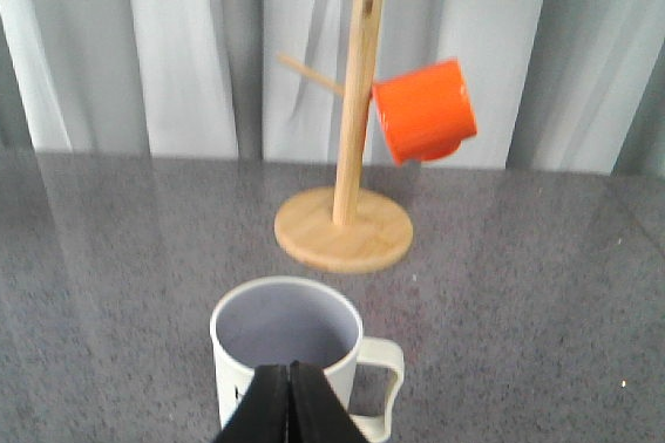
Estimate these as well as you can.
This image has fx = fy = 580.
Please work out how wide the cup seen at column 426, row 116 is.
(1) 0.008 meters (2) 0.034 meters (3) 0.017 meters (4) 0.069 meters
4
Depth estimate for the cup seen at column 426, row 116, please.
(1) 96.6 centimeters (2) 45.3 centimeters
2
